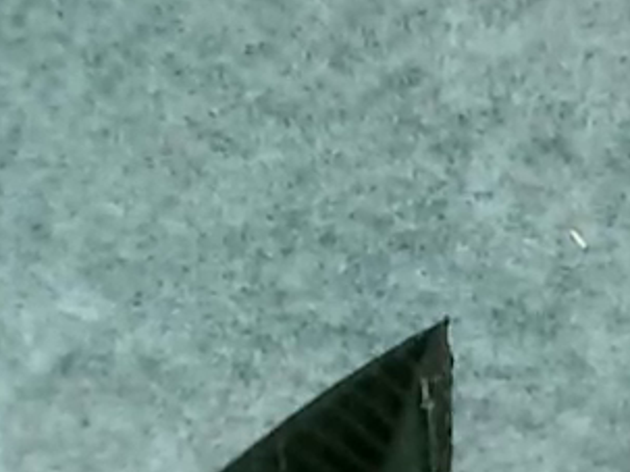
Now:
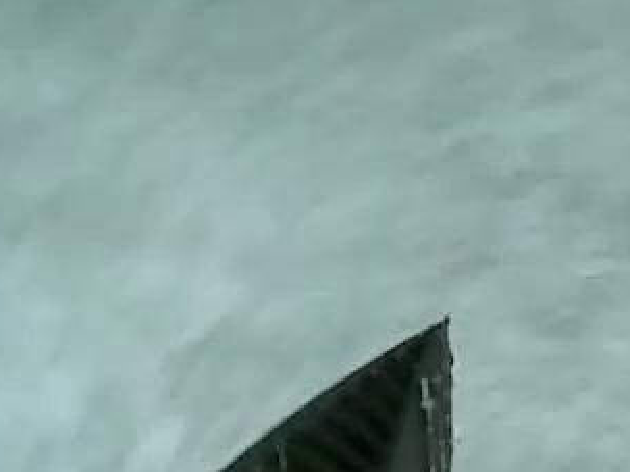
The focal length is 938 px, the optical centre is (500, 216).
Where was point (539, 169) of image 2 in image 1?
[523, 118]
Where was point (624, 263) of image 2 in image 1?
out of view
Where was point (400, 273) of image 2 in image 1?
[356, 258]
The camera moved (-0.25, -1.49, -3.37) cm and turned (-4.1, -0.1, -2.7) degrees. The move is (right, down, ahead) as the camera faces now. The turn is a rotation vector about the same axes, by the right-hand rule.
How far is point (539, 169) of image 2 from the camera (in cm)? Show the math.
Match in image 1: (523, 118)
Lens distortion: small
With the camera's turn undone = (523, 118) rotated by (4.1, 0.1, 2.7) degrees = (531, 51)
Parallax in y = 51 - 169 = -118 px
Pixels from centre = 51 - 216 = -165 px
Depth = (focal length * move down - pixels from centre * move ahead) / parallax = (938 * (-1.49) - (-165) * (-3.37)) / (-118) = (-1397.62 - 556.05) / (-118) = -1953.67 / (-118) = 16.6 cm
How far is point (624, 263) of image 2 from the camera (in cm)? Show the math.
Match in image 1: out of view, so can't triangulate
Depth ≈ 16.9 cm
